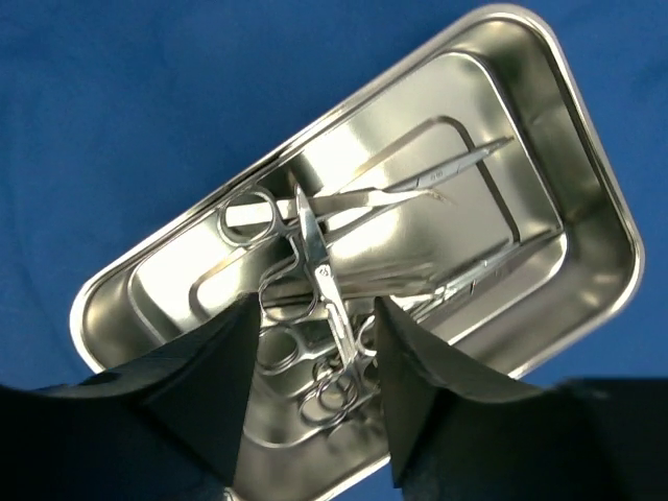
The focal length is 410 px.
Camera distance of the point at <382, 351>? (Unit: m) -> 0.125 m
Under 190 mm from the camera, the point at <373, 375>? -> no
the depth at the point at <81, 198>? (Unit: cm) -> 20.0 cm
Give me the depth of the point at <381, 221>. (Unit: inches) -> 8.7 in
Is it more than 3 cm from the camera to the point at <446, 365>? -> yes
